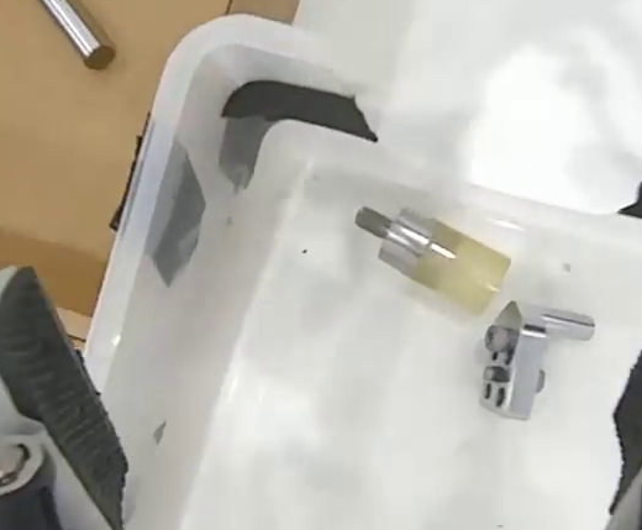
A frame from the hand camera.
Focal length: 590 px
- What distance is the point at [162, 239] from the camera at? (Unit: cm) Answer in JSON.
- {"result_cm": 17}
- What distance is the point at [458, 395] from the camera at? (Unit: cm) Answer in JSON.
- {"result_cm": 23}
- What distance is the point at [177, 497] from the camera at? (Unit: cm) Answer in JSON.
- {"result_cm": 24}
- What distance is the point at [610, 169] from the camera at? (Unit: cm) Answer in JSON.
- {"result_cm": 23}
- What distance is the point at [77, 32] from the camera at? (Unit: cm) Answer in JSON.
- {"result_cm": 26}
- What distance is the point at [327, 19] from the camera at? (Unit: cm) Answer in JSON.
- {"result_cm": 25}
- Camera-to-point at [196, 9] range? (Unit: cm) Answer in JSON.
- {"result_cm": 26}
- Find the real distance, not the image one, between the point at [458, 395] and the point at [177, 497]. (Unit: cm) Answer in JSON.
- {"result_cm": 12}
